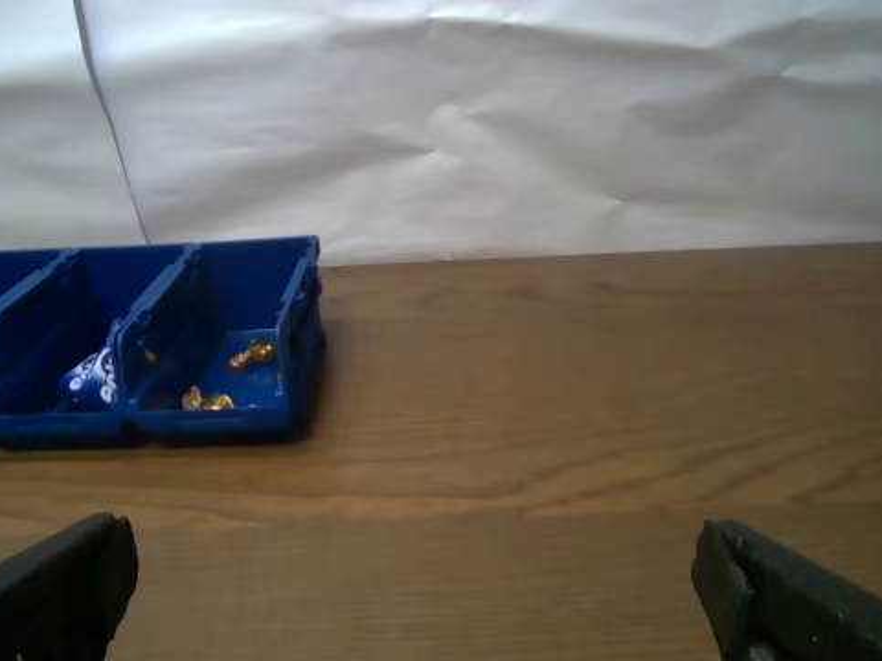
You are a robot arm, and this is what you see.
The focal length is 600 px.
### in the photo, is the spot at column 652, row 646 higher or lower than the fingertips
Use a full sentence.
In the photo, the spot at column 652, row 646 appears lower than the fingertips.

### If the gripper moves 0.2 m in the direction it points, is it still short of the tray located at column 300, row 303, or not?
Yes.

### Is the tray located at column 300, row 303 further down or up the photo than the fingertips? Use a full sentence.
In the photo, the tray located at column 300, row 303 appears further up.

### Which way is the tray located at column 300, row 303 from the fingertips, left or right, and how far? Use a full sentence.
Laterally, the tray located at column 300, row 303 lies away from the gripper tips by 0.084 m to the left.

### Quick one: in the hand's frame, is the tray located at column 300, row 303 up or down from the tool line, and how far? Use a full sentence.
For the arm to point straight at the tray located at column 300, row 303, its up/down shift in the gripper's frame is 0.094 m down.

